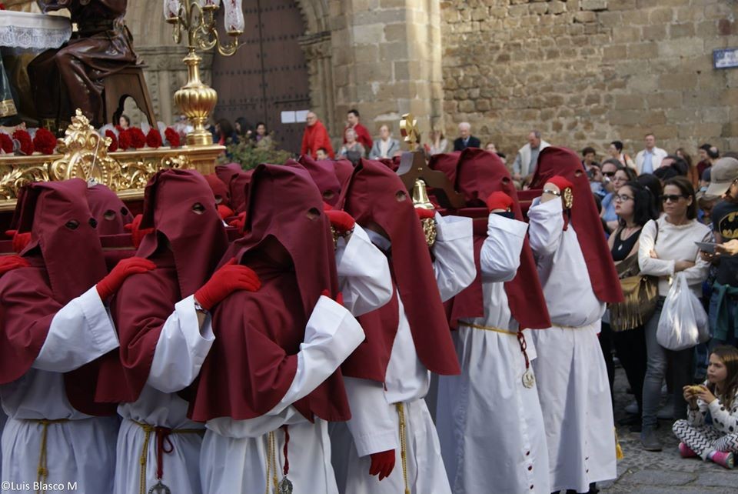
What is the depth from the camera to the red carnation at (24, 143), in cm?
684.8
